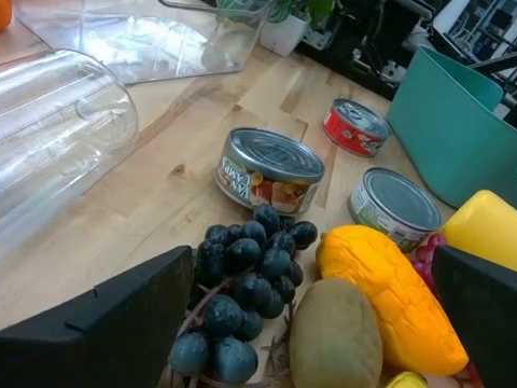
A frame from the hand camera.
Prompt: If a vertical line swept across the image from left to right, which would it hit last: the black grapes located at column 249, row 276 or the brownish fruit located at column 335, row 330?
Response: The brownish fruit.

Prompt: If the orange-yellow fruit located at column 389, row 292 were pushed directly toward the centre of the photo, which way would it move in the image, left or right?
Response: Left.

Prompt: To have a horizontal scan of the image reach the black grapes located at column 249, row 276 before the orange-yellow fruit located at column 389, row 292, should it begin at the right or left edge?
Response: Left.

